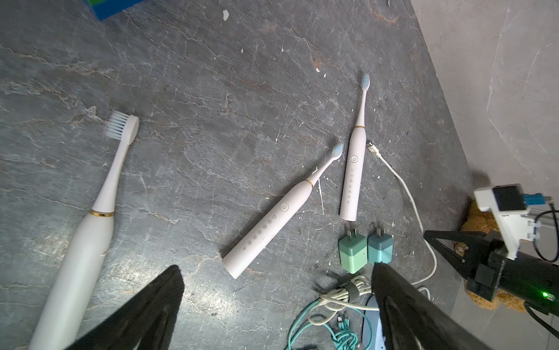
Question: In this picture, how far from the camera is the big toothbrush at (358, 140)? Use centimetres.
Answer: roughly 30.4cm

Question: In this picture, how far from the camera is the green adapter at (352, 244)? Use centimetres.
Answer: roughly 30.4cm

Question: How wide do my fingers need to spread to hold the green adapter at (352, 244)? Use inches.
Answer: roughly 1.8in

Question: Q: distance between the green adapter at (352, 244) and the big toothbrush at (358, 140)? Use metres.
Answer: roughly 0.152m

